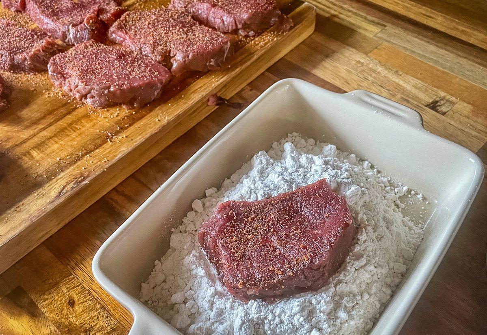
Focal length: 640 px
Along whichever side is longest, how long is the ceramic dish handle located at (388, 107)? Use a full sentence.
Judging from the image, the ceramic dish handle located at (388, 107) is about 61 mm long.
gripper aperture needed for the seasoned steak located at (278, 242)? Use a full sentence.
The seasoned steak located at (278, 242) has a width of 65 mm.
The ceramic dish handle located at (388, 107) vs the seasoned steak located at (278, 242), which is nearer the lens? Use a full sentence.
Of the ceramic dish handle located at (388, 107) and the seasoned steak located at (278, 242), the lower depth value goes to the seasoned steak.
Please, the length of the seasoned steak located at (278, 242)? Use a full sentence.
The maximum extent of the seasoned steak located at (278, 242) is roughly 98 mm.
